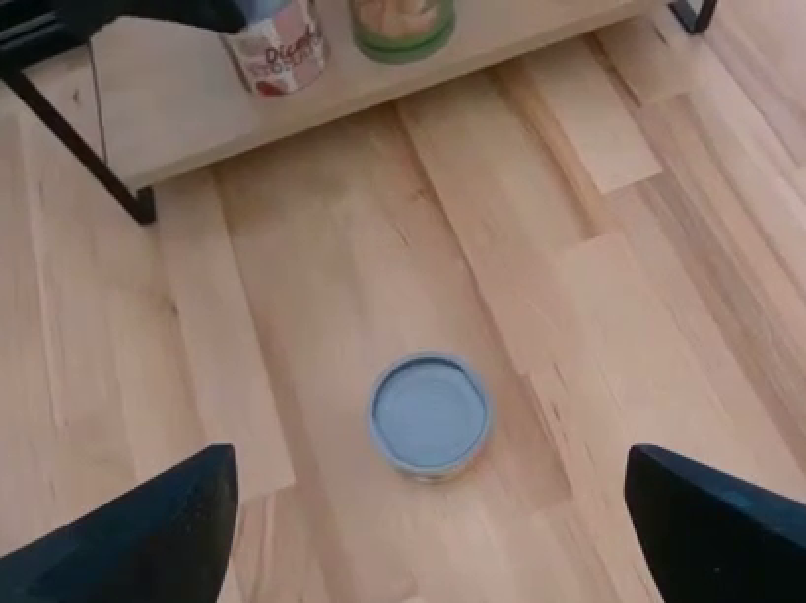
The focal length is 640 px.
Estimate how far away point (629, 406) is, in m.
0.345
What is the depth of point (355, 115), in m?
0.447
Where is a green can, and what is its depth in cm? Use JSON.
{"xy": [401, 28], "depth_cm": 37.5}
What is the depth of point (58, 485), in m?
0.383
